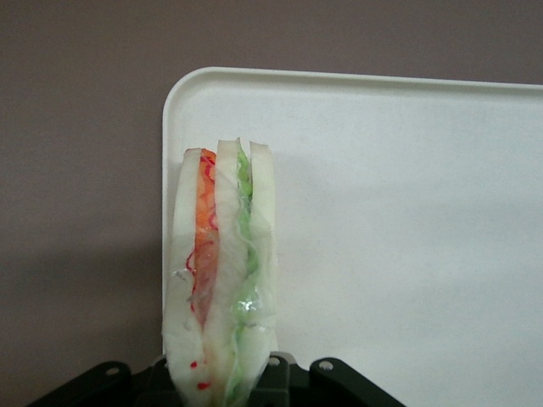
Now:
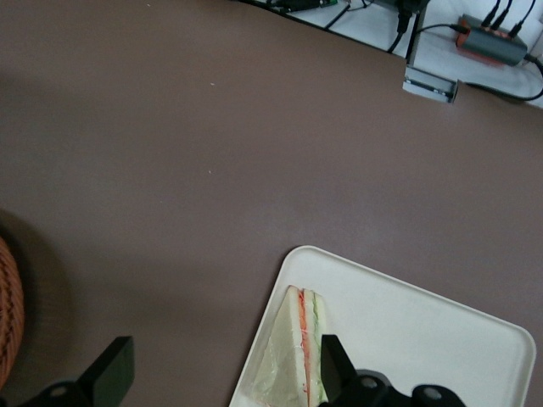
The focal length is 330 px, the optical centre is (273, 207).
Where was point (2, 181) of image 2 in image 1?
out of view
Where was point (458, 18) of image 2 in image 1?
out of view
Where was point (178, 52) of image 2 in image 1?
out of view
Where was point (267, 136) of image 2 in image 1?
out of view
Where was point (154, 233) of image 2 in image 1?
out of view
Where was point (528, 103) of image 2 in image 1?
out of view
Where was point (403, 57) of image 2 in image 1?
out of view
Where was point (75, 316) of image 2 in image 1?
out of view
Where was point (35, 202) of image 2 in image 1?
out of view
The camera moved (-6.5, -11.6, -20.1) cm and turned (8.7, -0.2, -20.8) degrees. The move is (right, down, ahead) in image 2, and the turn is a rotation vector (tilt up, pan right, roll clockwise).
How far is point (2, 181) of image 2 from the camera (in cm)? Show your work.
Same point in image 1: out of view, so can't triangulate
Estimated depth ≈ 39.9 cm
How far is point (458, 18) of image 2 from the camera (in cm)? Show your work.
Same point in image 1: out of view, so can't triangulate
Estimated depth ≈ 49.7 cm
